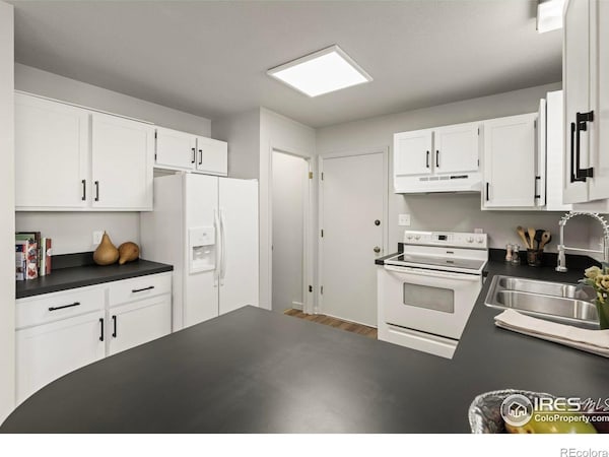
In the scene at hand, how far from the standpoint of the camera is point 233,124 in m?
3.45

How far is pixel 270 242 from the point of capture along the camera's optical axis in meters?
3.44

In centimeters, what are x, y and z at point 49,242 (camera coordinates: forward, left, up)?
(227, 189, -10)

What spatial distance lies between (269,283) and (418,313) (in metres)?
1.61

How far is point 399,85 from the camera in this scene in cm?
270

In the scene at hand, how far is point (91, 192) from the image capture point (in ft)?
7.82

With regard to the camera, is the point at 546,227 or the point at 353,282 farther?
the point at 353,282

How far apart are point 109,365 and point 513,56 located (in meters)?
2.91

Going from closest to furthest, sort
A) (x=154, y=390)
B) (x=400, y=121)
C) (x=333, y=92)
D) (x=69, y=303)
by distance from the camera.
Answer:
(x=154, y=390) < (x=69, y=303) < (x=333, y=92) < (x=400, y=121)

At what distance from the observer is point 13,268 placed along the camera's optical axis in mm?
1690

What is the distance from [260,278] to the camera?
132 inches

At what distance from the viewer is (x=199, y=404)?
2.30ft

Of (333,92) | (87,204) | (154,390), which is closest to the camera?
(154,390)

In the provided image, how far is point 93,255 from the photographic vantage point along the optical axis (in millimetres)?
2595

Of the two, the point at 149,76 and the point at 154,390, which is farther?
the point at 149,76

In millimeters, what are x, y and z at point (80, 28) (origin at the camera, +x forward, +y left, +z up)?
(1850, 1351, 1203)

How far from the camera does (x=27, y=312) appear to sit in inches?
70.8

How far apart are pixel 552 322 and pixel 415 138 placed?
6.90 ft

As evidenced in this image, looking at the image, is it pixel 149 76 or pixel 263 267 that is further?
pixel 263 267

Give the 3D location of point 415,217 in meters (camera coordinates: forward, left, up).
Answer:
(3.36, -1.20, 0.11)

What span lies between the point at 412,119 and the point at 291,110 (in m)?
1.30

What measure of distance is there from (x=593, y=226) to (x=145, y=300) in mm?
3582

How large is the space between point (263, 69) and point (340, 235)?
2156 mm
